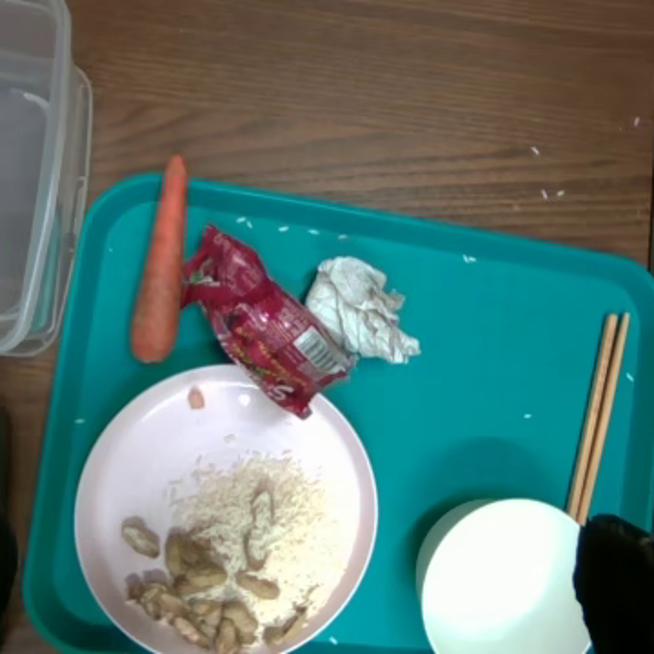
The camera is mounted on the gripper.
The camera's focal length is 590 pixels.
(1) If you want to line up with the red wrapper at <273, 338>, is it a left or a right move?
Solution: Left
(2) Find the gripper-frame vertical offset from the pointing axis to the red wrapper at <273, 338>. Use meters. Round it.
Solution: 0.10 meters down
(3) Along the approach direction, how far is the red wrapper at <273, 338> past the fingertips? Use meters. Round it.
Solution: 0.26 meters
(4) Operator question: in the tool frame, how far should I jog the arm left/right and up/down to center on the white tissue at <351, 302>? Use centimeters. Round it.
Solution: 3 centimeters right, then 7 centimeters down
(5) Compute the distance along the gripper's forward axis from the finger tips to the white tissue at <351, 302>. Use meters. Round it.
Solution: 0.26 meters
